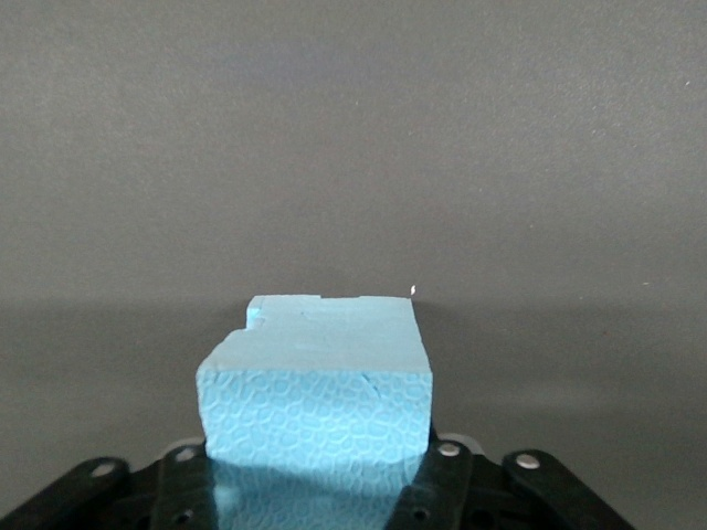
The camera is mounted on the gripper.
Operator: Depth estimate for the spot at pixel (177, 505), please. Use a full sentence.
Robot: The camera sees the spot at pixel (177, 505) at a depth of 8.7 cm.
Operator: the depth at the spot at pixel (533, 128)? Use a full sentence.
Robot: The spot at pixel (533, 128) lies at roughly 16.9 cm from the camera.
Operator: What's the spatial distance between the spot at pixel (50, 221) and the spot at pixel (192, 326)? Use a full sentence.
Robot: The actual distance between the spot at pixel (50, 221) and the spot at pixel (192, 326) is close to 7.0 cm.
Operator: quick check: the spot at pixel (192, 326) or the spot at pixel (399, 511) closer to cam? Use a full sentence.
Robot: In this photo, of the spot at pixel (192, 326) and the spot at pixel (399, 511), the one closer to the camera is the spot at pixel (399, 511).
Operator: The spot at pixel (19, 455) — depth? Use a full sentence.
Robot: From the lens, the spot at pixel (19, 455) is about 18.2 cm away.
